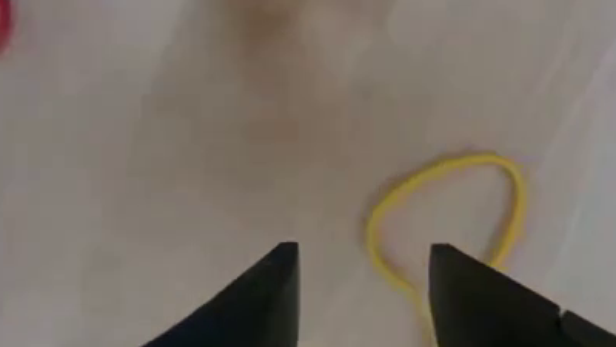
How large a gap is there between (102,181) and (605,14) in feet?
0.441

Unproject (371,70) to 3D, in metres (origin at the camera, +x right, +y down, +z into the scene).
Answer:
(0.016, -0.026, 0.125)

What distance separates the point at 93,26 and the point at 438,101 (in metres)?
0.086

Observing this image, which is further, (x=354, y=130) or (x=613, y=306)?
(x=613, y=306)

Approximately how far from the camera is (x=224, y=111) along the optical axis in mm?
125

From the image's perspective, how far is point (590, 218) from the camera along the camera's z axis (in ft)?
0.461

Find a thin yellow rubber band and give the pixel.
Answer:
(445, 230)

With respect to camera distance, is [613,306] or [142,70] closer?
[142,70]

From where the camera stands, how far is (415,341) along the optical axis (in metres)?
0.147

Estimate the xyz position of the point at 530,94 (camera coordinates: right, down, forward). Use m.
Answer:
(0.058, -0.020, 0.130)

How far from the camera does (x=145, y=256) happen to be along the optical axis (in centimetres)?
13.4

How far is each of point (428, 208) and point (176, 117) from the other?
71mm

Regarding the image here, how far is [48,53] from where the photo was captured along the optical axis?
118 mm

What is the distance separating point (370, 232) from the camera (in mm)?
136

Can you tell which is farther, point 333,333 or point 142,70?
point 333,333

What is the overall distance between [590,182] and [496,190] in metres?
0.027

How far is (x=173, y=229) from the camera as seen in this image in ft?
0.435

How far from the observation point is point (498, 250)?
14.1cm
